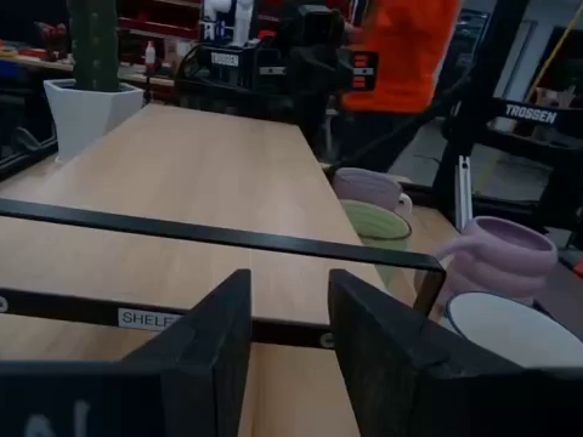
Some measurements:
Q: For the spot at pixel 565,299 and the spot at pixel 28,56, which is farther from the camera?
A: spot at pixel 28,56
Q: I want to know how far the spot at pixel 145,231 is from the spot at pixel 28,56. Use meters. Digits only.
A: 3.5
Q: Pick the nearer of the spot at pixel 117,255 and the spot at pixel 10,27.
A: spot at pixel 117,255
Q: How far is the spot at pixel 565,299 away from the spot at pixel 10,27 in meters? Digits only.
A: 4.6
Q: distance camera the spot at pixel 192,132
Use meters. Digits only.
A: 0.4
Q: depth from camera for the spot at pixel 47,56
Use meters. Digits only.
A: 2.8
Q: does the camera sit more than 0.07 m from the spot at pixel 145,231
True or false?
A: true
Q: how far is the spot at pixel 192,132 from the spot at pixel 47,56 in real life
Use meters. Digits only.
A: 3.2
